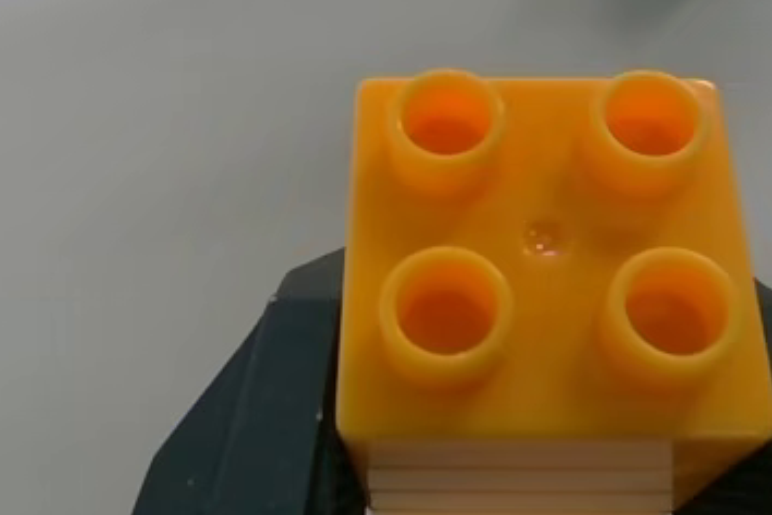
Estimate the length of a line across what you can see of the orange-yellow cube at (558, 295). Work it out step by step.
Actual span ≈ 3.4 cm
Opposite edges: (343, 295), (755, 295)
Span in pixels = 755 − 343 = 412 px
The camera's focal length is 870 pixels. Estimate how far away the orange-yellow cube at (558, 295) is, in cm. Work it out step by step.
Depth = focal length × actual span / span in pixels = 870 × 3.4 / 412 = 7.2 cm
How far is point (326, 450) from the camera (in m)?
0.067
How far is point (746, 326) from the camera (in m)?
0.071
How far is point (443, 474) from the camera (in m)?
0.074
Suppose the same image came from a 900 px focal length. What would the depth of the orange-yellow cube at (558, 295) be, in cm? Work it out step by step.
Depth = focal length × actual span / span in pixels = 900 × 3.4 / 412 = 7.4 cm
